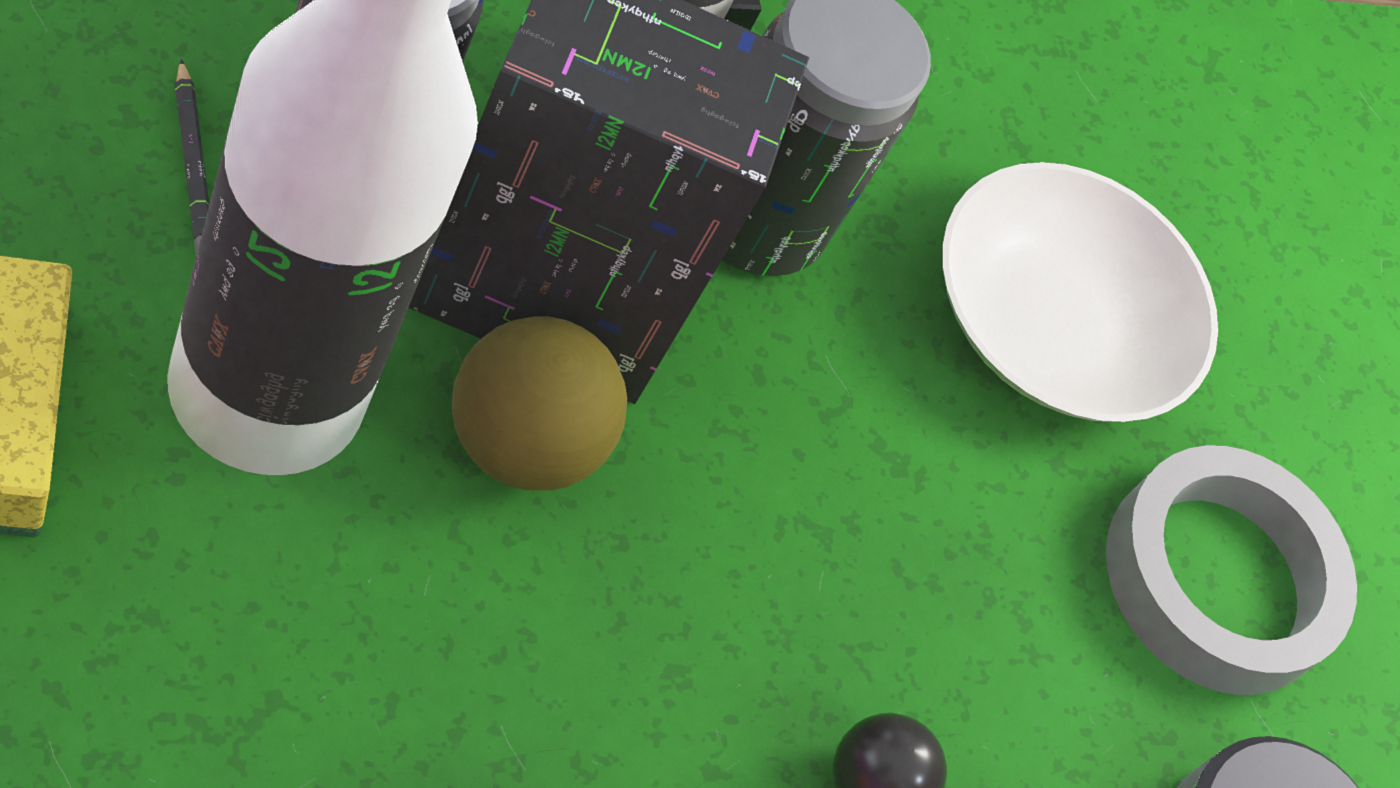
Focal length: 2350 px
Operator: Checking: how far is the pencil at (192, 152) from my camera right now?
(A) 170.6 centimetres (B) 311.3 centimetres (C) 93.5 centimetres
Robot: (C) 93.5 centimetres
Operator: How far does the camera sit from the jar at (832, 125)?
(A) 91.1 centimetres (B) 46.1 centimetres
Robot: (A) 91.1 centimetres
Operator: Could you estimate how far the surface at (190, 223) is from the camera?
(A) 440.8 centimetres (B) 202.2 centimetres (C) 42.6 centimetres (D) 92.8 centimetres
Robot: (D) 92.8 centimetres
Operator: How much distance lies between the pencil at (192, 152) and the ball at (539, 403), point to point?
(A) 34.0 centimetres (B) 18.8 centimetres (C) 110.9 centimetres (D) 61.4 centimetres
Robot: (B) 18.8 centimetres
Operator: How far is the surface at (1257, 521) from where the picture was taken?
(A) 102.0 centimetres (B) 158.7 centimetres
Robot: (A) 102.0 centimetres
